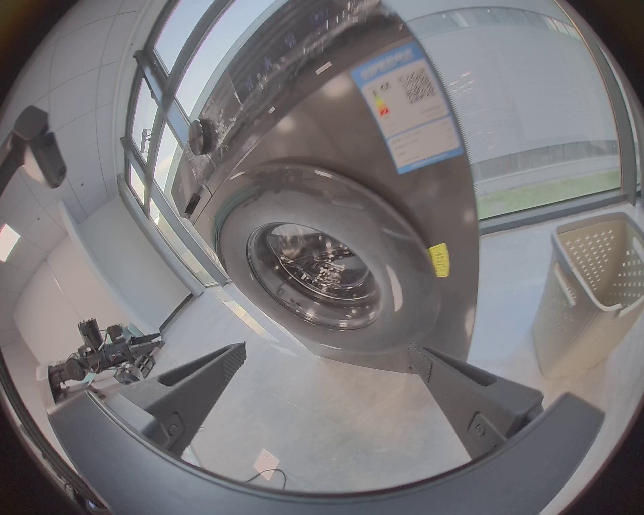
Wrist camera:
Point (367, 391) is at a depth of 50.3 centimeters.
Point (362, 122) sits 13.8 centimeters from the camera.
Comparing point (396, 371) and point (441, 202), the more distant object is point (396, 371).
